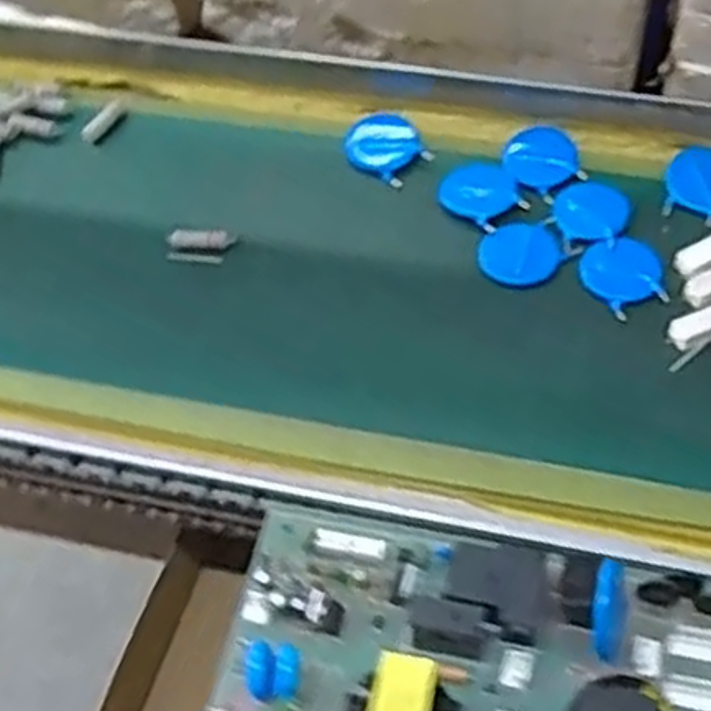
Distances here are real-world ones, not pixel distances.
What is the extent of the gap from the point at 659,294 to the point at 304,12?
302mm

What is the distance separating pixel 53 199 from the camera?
1.634 feet

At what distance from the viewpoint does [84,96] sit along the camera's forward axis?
528mm

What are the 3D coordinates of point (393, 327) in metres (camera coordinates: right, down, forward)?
(0.016, -0.013, 0.452)

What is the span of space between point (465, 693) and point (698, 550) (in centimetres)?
9.5

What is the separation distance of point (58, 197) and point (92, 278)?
0.171 feet

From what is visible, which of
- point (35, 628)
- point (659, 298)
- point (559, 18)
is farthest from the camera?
point (559, 18)

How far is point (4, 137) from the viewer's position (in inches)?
20.32

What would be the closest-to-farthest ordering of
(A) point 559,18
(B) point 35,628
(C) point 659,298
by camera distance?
(C) point 659,298 → (B) point 35,628 → (A) point 559,18

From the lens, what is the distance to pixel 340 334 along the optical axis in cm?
45.6

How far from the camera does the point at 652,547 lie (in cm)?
37.9

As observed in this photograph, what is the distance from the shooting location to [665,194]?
458 millimetres

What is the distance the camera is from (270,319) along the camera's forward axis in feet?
1.512

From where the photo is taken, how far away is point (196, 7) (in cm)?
64.9

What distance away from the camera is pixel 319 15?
2.023 feet

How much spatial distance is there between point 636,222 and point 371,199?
0.117 metres

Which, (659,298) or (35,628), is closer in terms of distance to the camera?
(659,298)

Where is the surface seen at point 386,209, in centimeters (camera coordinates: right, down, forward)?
(1.4, -6.6, 47.4)

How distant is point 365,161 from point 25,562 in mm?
242

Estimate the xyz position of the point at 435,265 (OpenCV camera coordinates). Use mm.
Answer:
(35, -40, 457)

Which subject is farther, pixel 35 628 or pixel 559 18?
pixel 559 18

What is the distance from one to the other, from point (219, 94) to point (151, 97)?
1.32 inches
